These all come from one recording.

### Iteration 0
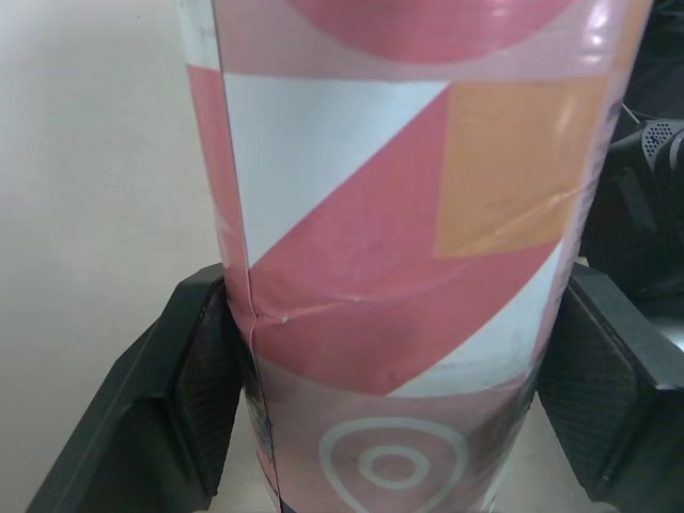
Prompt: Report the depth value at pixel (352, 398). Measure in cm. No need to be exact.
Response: 6


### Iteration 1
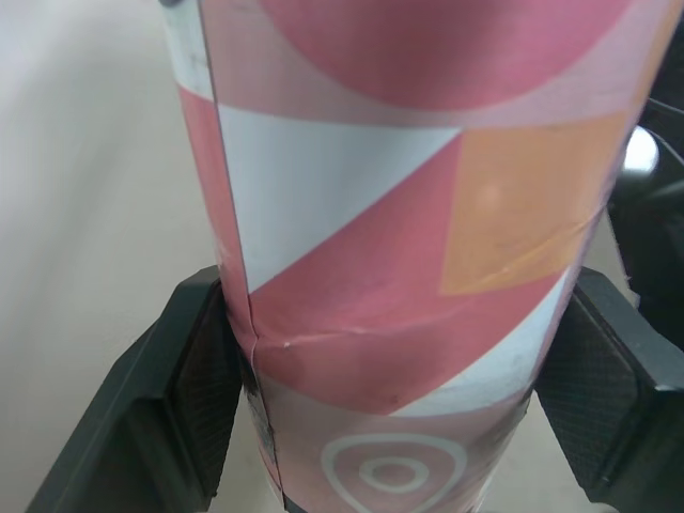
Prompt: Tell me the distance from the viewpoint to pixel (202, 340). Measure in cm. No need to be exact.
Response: 6

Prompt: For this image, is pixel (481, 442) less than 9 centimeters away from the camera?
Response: yes

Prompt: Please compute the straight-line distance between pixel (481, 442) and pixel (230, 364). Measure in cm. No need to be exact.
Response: 4


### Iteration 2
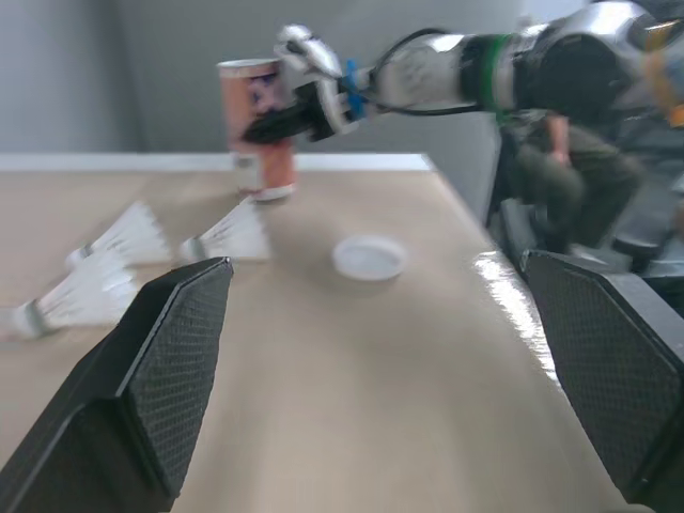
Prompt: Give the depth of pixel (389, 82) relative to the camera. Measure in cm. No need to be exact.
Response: 41

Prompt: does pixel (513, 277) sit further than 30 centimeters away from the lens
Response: yes


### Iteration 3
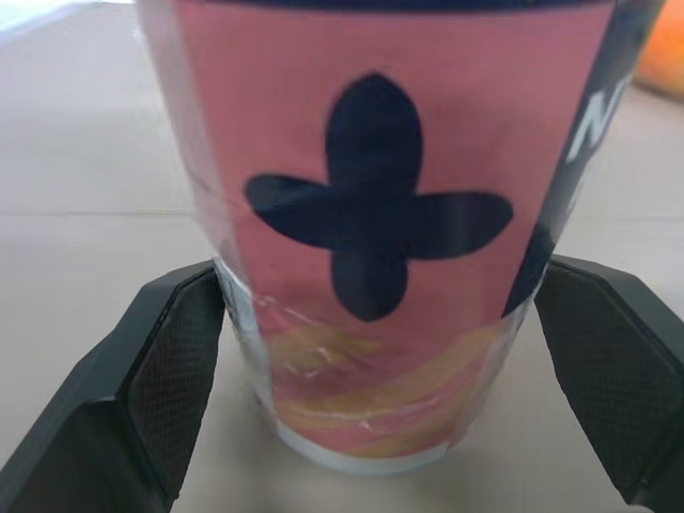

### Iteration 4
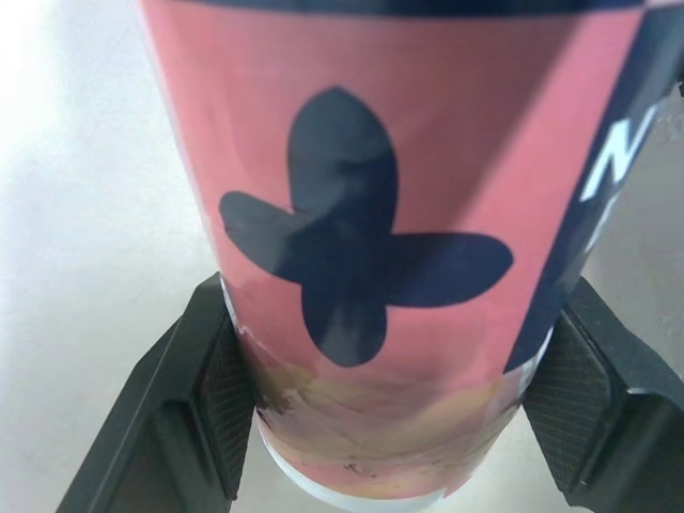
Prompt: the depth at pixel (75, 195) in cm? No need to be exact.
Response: 14


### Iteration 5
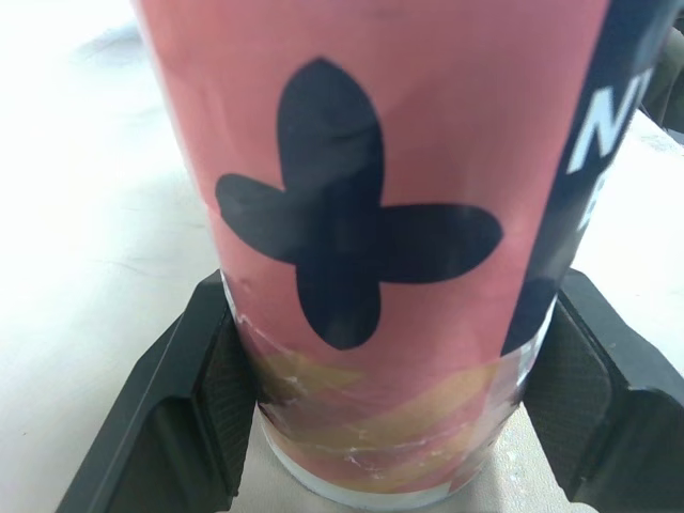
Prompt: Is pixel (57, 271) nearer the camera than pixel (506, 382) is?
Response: no

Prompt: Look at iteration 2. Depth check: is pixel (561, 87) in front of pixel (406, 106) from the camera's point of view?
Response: yes

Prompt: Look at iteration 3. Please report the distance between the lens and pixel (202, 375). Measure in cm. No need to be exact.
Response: 8

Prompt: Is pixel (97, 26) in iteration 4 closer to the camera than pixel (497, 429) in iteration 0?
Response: no

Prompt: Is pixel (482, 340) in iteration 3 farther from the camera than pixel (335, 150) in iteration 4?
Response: yes

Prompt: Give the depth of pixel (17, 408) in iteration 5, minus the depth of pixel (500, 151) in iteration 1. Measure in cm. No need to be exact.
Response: 6

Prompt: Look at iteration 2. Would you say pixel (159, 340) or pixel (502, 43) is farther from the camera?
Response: pixel (502, 43)

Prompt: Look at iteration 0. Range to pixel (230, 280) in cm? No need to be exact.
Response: 6

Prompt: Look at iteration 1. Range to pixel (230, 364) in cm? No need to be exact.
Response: 7

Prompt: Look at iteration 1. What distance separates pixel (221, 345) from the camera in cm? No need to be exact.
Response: 7

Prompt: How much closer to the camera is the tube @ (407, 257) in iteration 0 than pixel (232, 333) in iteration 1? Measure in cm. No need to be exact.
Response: 2

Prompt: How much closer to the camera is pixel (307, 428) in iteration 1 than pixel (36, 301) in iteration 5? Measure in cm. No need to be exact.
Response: 7

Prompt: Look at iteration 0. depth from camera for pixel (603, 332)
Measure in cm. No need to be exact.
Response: 6

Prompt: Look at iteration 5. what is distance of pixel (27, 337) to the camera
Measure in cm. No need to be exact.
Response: 12

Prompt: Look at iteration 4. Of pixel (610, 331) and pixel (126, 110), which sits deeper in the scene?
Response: pixel (126, 110)

